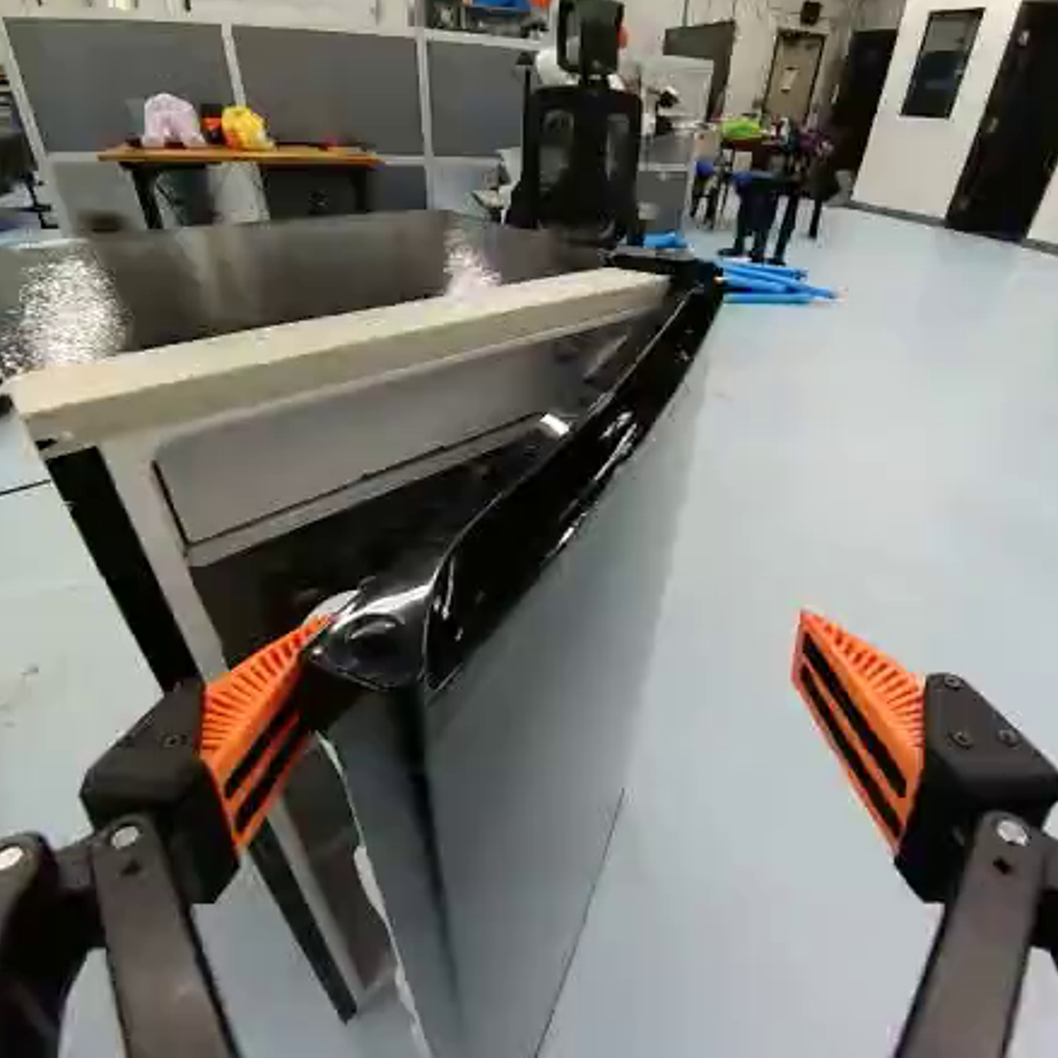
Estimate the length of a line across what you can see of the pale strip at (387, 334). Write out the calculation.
Real span ~ 38.4 cm
Endpoints: (23, 418), (636, 277)
Apparent span = sqrt((636 - 23)**2 + (418 - 277)**2) = 629 px
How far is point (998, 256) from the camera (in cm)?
512.4
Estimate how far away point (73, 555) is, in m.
1.290
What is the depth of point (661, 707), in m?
1.035
